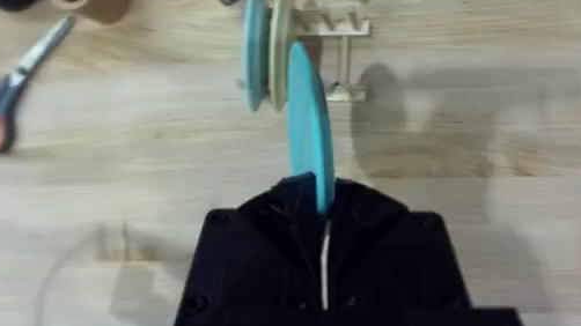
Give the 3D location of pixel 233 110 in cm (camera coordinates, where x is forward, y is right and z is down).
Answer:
(47.6, -6.3, -5.9)

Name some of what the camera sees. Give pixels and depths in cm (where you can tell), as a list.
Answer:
- cream plate (280,39): 34.6 cm
- turquoise plate (309,127)

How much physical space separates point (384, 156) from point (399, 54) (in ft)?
0.350

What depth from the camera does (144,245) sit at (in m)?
0.508

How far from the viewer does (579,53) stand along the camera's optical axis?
38.7 centimetres

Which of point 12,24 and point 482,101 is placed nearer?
point 482,101

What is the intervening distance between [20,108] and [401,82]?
46.1 cm

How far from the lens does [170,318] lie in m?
0.503

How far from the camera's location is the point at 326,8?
0.447m

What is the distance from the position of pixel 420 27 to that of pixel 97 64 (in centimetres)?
37.3

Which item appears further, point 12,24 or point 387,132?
point 12,24

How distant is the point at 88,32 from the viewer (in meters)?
0.519

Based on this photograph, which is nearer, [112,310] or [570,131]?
[570,131]

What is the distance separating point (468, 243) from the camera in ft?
1.374

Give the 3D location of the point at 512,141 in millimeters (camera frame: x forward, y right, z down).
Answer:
(405, 219, -21)

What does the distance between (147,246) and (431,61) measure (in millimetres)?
378

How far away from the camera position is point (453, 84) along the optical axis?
0.417 meters

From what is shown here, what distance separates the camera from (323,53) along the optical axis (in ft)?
1.468
